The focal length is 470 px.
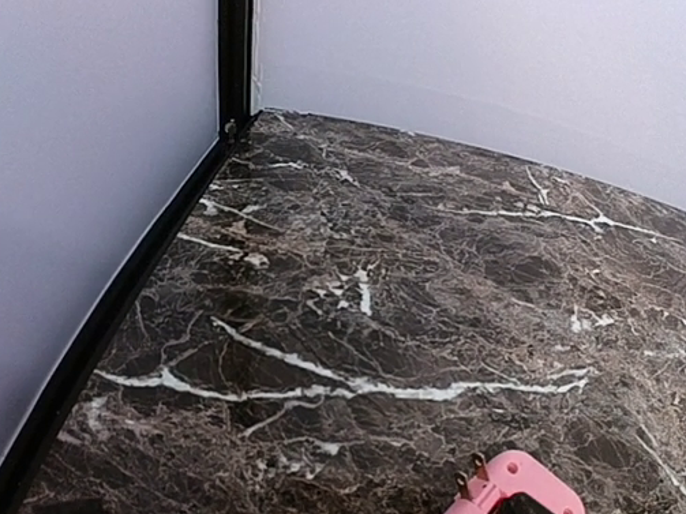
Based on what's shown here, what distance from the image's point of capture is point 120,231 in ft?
1.063

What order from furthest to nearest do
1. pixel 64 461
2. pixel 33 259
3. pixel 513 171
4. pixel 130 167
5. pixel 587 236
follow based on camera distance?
pixel 513 171
pixel 587 236
pixel 130 167
pixel 33 259
pixel 64 461

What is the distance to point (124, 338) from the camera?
0.768 ft

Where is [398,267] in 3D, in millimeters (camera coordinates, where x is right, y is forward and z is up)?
(37, 310, -7)

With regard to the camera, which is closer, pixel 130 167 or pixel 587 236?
pixel 130 167

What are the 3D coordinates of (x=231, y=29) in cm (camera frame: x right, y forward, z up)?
(-11.1, 44.0, 23.9)

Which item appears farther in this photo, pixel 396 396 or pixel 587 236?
pixel 587 236

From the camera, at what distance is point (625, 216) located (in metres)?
0.421

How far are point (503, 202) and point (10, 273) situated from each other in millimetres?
375

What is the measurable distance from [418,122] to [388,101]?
40 mm

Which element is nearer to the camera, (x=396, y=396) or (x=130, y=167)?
(x=396, y=396)

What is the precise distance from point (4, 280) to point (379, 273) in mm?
225

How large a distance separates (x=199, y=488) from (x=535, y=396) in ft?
0.606

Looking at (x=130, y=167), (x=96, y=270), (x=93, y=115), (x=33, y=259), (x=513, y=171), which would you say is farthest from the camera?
(x=513, y=171)

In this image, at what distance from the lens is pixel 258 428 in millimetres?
208

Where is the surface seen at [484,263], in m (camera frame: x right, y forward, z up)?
(0.102, 0.327, -0.004)

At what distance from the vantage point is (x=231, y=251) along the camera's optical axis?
0.300 m

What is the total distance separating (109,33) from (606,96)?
0.474 metres

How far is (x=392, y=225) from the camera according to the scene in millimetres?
346

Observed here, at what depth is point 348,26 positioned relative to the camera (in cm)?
44.6

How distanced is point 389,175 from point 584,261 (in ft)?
0.592

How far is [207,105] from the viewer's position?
45.7 centimetres

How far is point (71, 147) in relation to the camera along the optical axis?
24.4 cm
